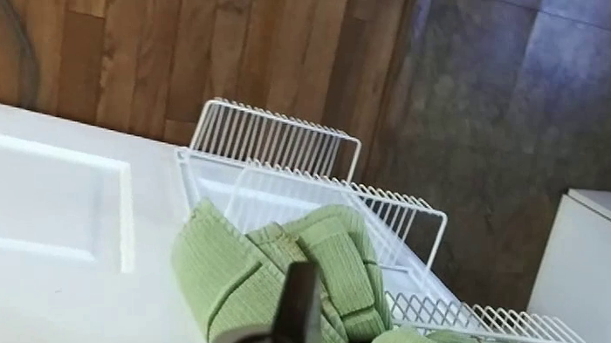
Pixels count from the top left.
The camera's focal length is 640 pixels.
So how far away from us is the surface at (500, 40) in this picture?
51.0 in
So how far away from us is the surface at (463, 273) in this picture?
56.7 in
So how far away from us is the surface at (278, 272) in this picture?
16.0 in
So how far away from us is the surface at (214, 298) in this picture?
16.5 in
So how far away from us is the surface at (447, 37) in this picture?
50.3 in
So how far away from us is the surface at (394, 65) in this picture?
50.3 in
